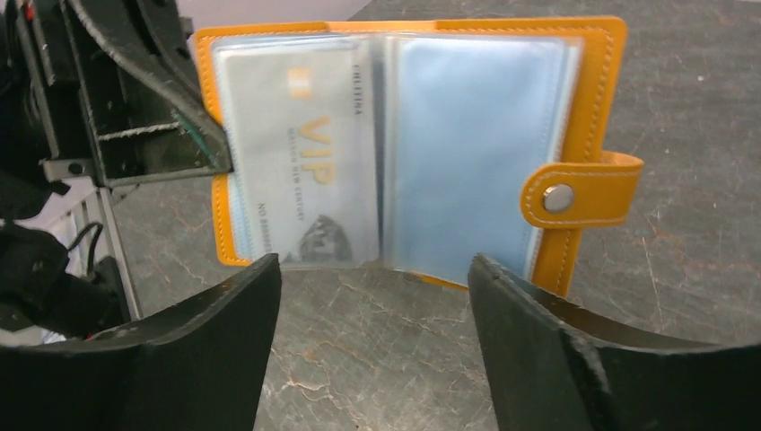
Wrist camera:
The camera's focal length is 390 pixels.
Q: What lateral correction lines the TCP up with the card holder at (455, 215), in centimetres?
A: right by 3.0
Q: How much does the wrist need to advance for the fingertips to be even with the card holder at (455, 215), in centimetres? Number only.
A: 1.1
